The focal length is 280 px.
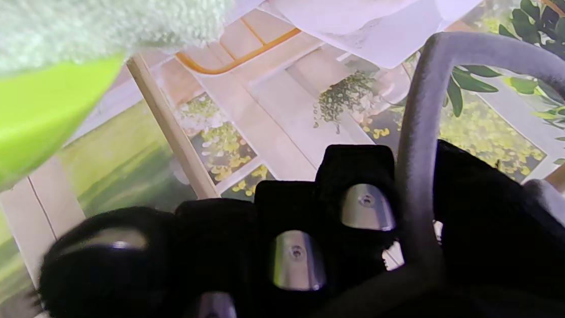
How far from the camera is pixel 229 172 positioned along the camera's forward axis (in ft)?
1.119

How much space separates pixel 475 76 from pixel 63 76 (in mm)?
478

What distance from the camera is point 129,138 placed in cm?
36.7

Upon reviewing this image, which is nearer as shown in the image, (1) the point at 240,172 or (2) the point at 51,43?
(2) the point at 51,43

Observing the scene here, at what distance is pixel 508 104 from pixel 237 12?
42.0 centimetres

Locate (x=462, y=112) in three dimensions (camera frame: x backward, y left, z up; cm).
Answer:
(-37.5, -24.5, 6.3)

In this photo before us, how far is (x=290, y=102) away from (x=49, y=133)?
318 millimetres

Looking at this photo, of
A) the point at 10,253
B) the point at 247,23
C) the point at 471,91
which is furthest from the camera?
the point at 247,23

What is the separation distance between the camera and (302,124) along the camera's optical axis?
0.364m

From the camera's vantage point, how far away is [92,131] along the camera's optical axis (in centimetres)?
37.2

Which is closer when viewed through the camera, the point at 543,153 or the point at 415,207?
the point at 415,207

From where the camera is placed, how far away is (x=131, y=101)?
38.6cm

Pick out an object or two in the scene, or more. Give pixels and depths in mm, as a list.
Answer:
- green peg (30, 121): 70 mm

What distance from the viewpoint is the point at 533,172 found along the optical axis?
34.2 centimetres

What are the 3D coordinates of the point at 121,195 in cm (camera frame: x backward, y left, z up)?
(-34.2, 20.0, -4.5)

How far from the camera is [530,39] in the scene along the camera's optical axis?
1.357ft

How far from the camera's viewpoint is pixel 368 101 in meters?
0.376
